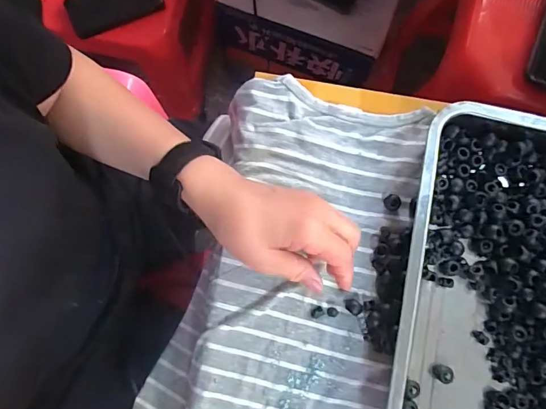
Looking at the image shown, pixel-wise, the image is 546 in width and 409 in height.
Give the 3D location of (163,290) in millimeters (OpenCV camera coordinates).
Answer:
(-148, 116, 588)

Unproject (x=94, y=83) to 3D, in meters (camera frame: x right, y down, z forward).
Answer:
(-0.157, -0.107, 0.376)

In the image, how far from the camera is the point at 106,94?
37.8 cm

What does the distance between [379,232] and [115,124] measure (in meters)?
0.266

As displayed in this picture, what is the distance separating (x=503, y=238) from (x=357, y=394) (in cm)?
19.5

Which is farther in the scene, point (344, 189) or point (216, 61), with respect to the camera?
point (216, 61)

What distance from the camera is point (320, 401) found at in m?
0.396

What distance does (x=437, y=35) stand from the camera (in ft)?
2.982

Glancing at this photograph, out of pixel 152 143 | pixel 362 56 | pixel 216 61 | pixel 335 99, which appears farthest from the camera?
pixel 216 61

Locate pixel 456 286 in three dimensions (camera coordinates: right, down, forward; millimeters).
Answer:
(171, 76, 411)

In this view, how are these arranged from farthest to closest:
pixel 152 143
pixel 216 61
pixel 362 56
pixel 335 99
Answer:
pixel 216 61 > pixel 362 56 > pixel 335 99 > pixel 152 143

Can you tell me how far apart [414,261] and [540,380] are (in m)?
0.152

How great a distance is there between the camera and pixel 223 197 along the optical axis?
1.107ft

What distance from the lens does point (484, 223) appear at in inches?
16.11

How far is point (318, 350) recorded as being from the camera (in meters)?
0.404

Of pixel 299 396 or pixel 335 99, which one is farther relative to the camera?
pixel 335 99

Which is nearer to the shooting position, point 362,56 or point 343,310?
point 343,310

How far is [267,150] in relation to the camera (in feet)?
1.395

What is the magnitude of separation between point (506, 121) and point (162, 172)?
31.2 cm

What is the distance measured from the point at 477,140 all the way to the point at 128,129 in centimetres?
32.7

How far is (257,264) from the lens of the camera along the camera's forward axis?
33.9cm

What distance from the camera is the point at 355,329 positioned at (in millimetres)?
407

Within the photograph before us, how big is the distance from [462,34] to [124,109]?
0.478 meters
